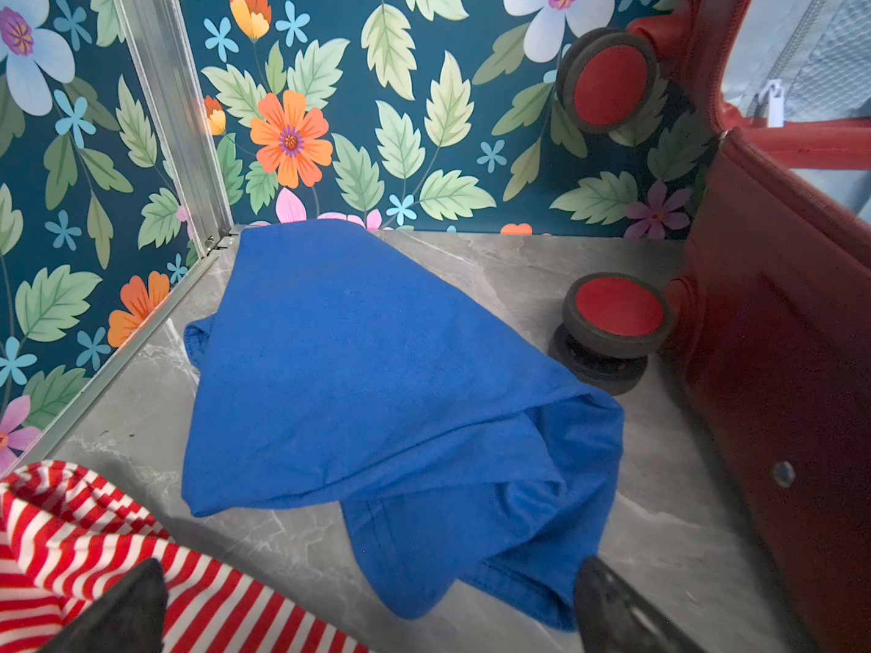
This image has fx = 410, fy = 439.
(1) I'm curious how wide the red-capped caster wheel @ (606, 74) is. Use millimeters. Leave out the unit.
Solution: 63
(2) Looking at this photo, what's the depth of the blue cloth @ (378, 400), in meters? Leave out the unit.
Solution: 0.227
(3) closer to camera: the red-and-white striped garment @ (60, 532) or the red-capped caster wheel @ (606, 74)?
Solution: red-and-white striped garment
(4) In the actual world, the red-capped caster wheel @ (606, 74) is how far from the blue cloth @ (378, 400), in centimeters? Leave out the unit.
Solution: 25.8
